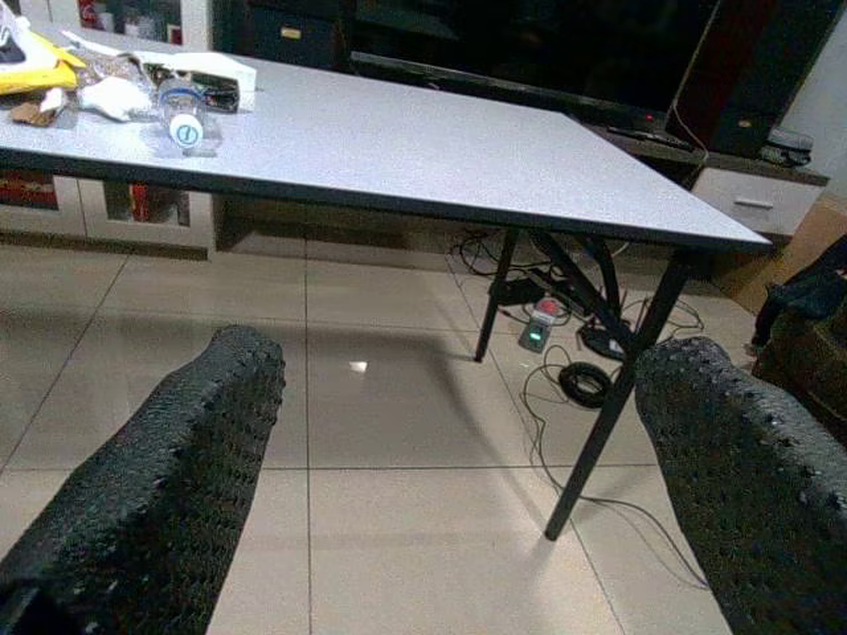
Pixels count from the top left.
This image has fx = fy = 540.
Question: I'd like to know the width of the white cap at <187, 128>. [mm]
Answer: around 32 millimetres

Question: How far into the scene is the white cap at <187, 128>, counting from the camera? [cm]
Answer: around 54.2 centimetres

